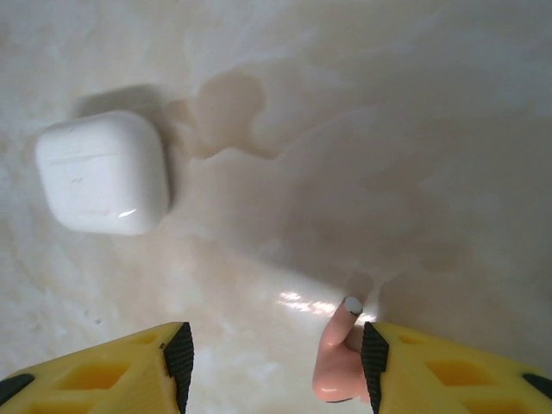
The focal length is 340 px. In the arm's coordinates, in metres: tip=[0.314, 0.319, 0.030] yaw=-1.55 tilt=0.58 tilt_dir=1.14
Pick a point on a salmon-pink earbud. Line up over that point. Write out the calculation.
Salmon-pink earbud: pixel (338, 362)
Spot straight below the gripper: (307, 309)
Error right in the picture ≈ 0.012 m
Error up in the picture ≈ -0.013 m
Picture right, in the arm's axes = (cos(yaw), sin(yaw)) = (cos(-1.55), sin(-1.55)) = (0.021, -1.000)
Picture up, in the arm's axes = (-sin(yaw), cos(yaw)) = (1.000, 0.021)
Move = error right × picture right + error up × picture up = 0.012 × (0.021, -1.000) + (-0.013) × (1.000, 0.021) = (-0.013, -0.012) m
Goal = tip + move = (0.314, 0.319) + (-0.013, -0.012) = (0.301, 0.307) m
Length of the move = √((-0.013)² + (-0.012)²) = 0.018 m
Lined up before the move (within 0.02 m)? 0.018 < 0.02, so yes
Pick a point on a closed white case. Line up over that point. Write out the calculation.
Closed white case: pixel (103, 172)
Spot straight below the gripper: (307, 309)
Error right in the picture ≈ -0.066 m
Error up in the picture ≈ 0.042 m
Picture right, in the arm's axes = (cos(yaw), sin(yaw)) = (cos(-1.55), sin(-1.55)) = (0.021, -1.000)
Picture up, in the arm's axes = (-sin(yaw), cos(yaw)) = (1.000, 0.021)
Move = error right × picture right + error up × picture up = -0.066 × (0.021, -1.000) + 0.042 × (1.000, 0.021) = (0.041, 0.067) m
Goal = tip + move = (0.314, 0.319) + (0.041, 0.067) = (0.355, 0.386) m
Length of the move = √(0.041² + 0.067²) = 0.079 m
Lined up before the move (within 0.02 m)? 0.079 ≥ 0.02, so no
